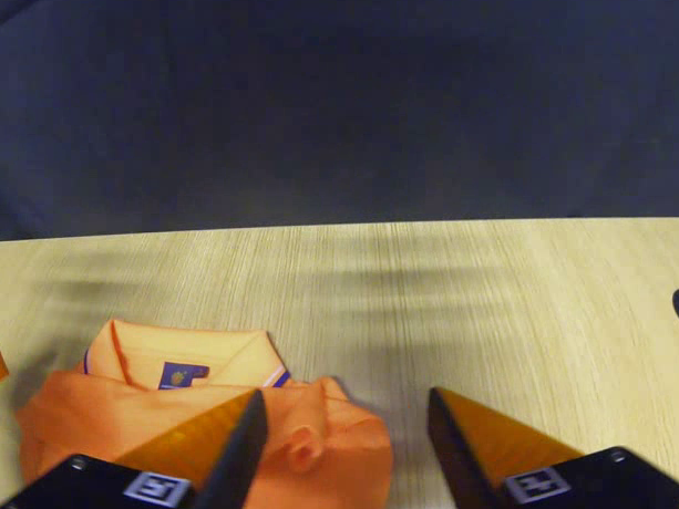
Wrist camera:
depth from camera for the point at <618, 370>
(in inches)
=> The camera is 7.8 in from the point at <618, 370>.
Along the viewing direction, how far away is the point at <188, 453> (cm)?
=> The point at <188, 453> sits about 9.4 cm away.
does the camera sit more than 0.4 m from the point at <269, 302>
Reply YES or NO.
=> NO.
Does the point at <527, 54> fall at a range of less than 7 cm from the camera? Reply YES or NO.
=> NO.
